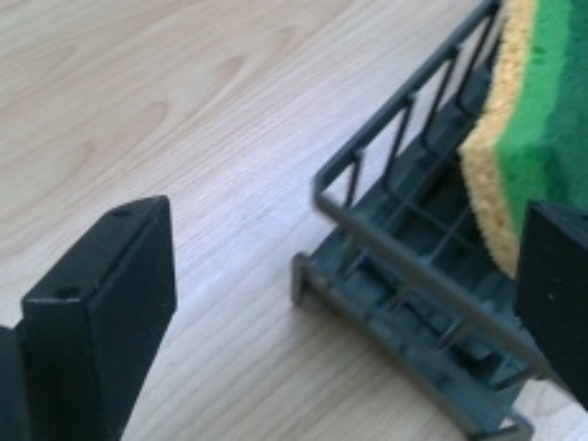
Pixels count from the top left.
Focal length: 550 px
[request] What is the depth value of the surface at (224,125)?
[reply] Its depth is about 28.0cm.
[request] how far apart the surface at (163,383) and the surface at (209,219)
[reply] It's about 7.5cm.
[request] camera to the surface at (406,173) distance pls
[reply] Depth: 22.8cm.
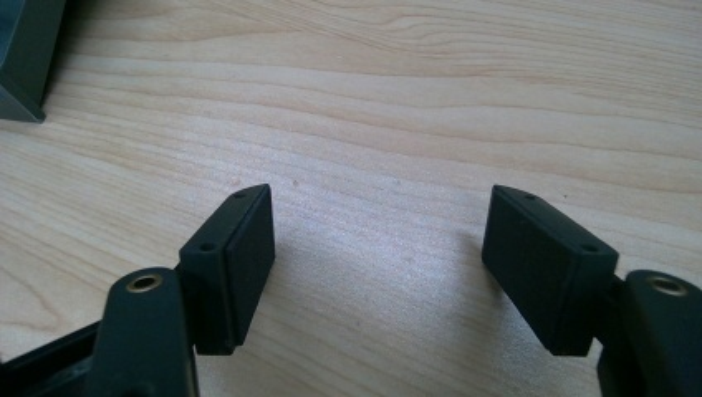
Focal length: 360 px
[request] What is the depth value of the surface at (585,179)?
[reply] Its depth is about 12.8cm.
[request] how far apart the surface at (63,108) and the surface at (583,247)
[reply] It's about 17.6cm.
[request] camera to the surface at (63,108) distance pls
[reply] Depth: 13.9cm.
